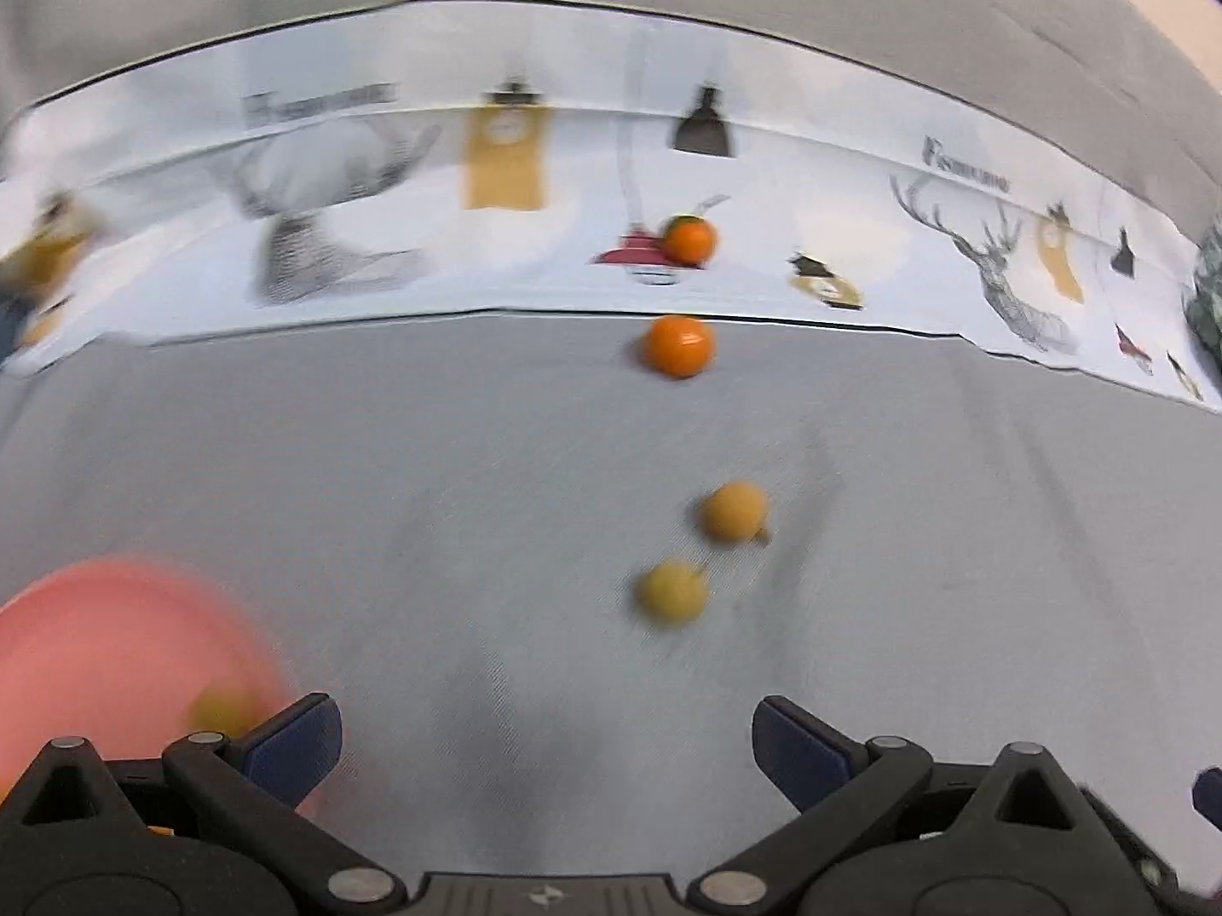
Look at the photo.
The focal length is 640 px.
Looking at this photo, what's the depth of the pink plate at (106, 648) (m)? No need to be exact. 0.22 m
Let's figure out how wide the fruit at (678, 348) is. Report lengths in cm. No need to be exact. 4 cm
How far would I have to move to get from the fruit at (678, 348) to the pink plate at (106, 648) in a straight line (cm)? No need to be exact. 32 cm
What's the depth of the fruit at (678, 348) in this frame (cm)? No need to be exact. 33 cm
